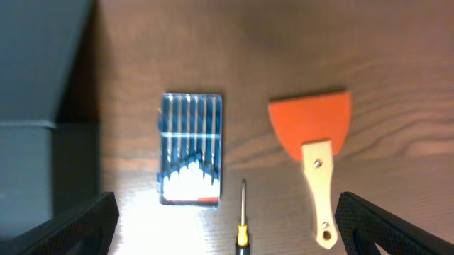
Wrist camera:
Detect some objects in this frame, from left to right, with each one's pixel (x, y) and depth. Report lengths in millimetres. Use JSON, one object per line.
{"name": "dark gray box", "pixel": [49, 147], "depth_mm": 195}
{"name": "yellow and black screwdriver", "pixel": [245, 244], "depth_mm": 277}
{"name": "orange putty knife", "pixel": [312, 129], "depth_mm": 268}

